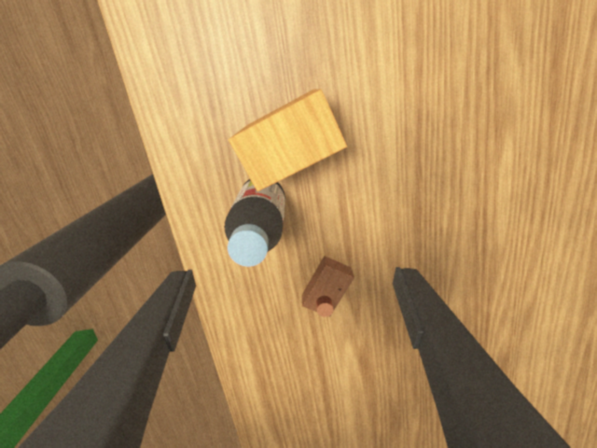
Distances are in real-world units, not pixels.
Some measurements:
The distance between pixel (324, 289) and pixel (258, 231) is 16.7 cm.
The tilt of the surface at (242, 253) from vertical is 90°.
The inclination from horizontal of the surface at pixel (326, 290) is 1°.
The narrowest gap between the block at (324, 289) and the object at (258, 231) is 7.6 cm.
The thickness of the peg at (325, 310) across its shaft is 1.9 cm.
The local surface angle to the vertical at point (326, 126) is 90°.
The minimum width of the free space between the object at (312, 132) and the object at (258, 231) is 1.4 cm.
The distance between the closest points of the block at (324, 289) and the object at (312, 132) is 12.8 cm.
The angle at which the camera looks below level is 68°.
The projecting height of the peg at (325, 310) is 1.6 cm.
